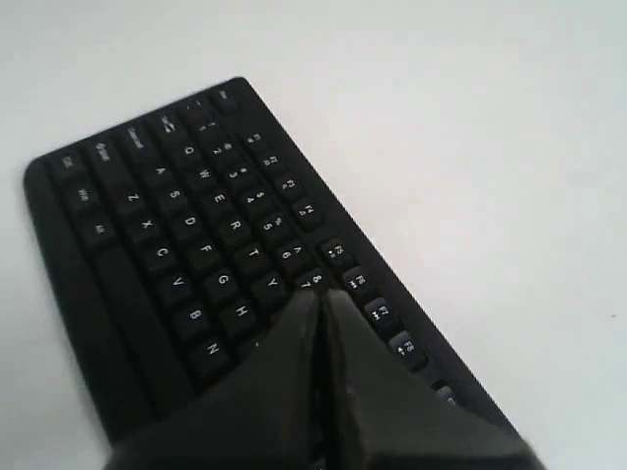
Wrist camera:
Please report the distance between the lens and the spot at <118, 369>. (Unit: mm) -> 216 mm
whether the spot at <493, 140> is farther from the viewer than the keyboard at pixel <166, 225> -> yes
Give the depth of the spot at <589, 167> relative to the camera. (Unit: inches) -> 12.1 in
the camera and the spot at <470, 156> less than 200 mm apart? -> no
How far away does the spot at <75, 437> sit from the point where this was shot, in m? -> 0.215 m
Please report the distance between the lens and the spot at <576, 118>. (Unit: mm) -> 326 mm
